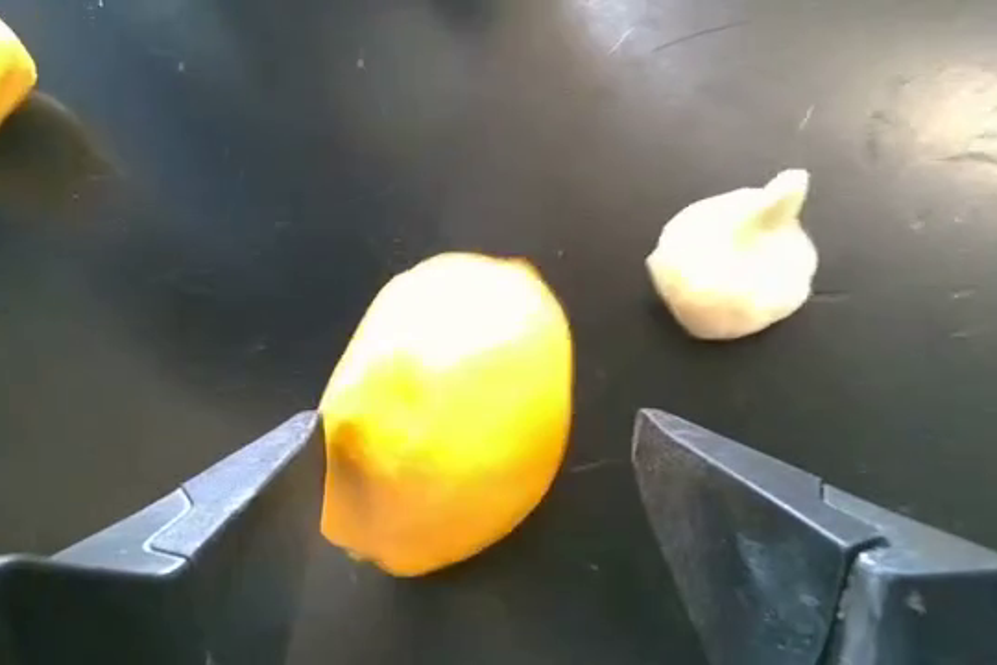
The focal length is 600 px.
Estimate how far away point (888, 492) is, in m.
0.126
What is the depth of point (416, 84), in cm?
21.1
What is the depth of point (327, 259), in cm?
18.1
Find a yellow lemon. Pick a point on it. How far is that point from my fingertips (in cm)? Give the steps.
Where the fingertips would meet: pixel (491, 437), depth ≈ 10.9 cm
Yellow lemon: pixel (451, 416), depth ≈ 10.9 cm
Forward = object depth - fingertip depth = 10.9 - 10.9 = 0.0 cm
Right of the fingertips ≈ -0.7 cm
Down from the fingertips ≈ -0.4 cm
Straight-line distance = √(forward² + right² + down²) = √(0.0² + (-0.7)² + (-0.4)²) = 0.8 cm
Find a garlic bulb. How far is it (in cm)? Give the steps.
Location: (733, 259)
Edge pixels: (657, 291), (808, 238)
Size in the image = √((808 - 657)² + (291 - 238)²) = 160 px
Real size ≈ 3.6 cm
Depth = focal length × real size / size in the image = 600 × 3.6 / 160 = 13.5 cm
